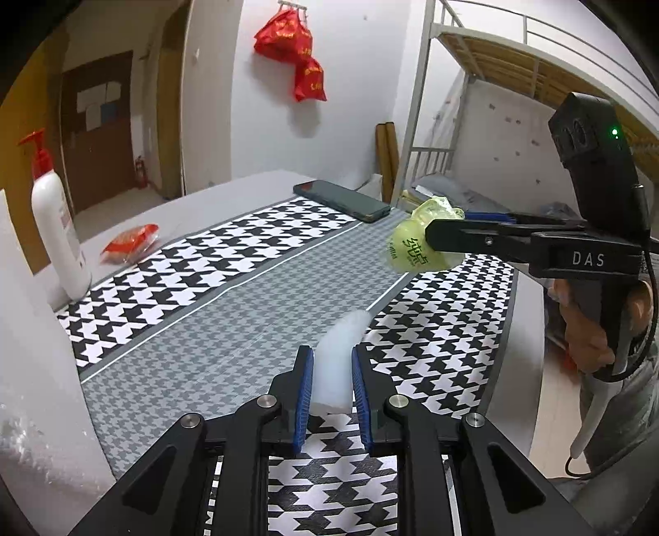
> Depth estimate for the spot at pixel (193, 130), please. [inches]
Roughly 49.4 inches.
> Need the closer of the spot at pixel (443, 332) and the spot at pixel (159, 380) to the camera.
That would be the spot at pixel (159, 380).
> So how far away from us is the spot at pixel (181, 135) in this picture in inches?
Around 55.0 inches.
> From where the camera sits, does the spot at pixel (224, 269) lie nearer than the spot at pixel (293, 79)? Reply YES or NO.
YES
